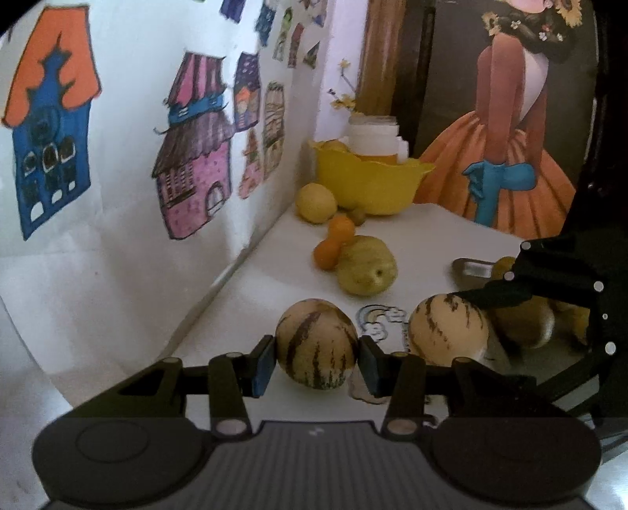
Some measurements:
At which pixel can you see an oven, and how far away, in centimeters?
I can't answer that: there isn't an oven in the photo.
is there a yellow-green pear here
yes
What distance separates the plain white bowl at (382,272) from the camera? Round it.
This photo doesn't show any plain white bowl.
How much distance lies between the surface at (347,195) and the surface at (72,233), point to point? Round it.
~39 centimeters
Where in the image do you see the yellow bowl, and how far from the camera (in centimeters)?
(369,184), 41 centimeters
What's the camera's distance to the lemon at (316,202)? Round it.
Close to 39 centimeters.
